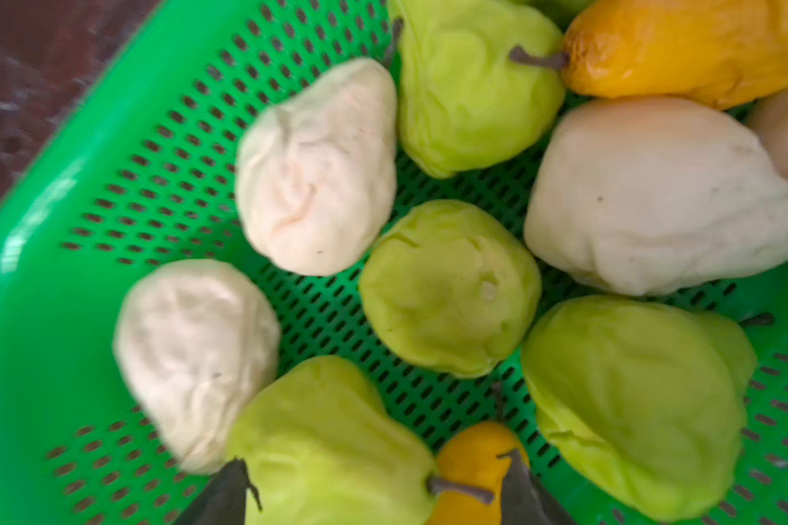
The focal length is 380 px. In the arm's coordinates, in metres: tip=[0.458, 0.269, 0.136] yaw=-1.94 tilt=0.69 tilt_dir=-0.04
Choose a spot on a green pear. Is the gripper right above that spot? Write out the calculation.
Green pear: pixel (328, 472)
Going straight down, the gripper lands at: (401, 439)
Offset right in the picture ≈ -0.023 m
Offset up in the picture ≈ -0.009 m
Picture right, in the arm's axes = (cos(yaw), sin(yaw)) = (cos(-1.94), sin(-1.94)) = (-0.361, -0.933)
Picture up, in the arm's axes = (-sin(yaw), cos(yaw)) = (0.933, -0.361)
Move = offset right × picture right + offset up × picture up = -0.023 × (-0.361, -0.933) + (-0.009) × (0.933, -0.361) = (0.000, 0.025) m
Goal = tip + move = (0.458, 0.269) + (0.000, 0.025) = (0.458, 0.294) m
Distance to move = √(0.000² + 0.025²) = 0.025 m
Lined up (within 0.02 m)? 0.025 ≥ 0.02, so no
